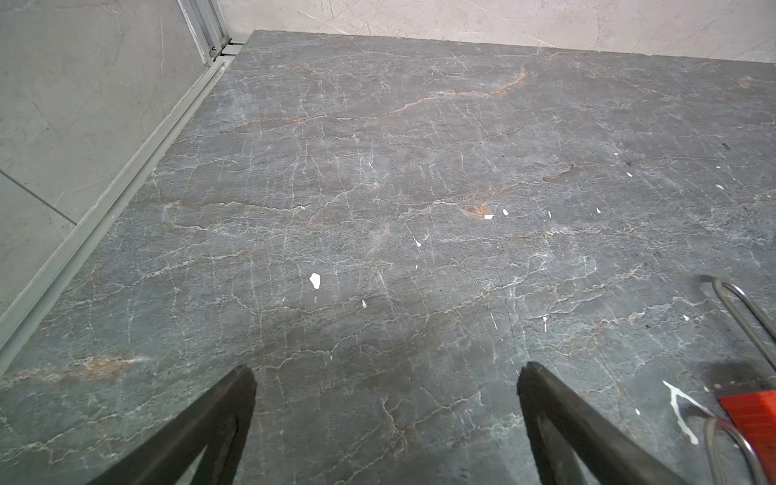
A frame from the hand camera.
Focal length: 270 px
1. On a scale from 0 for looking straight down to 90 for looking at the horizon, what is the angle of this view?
about 32°
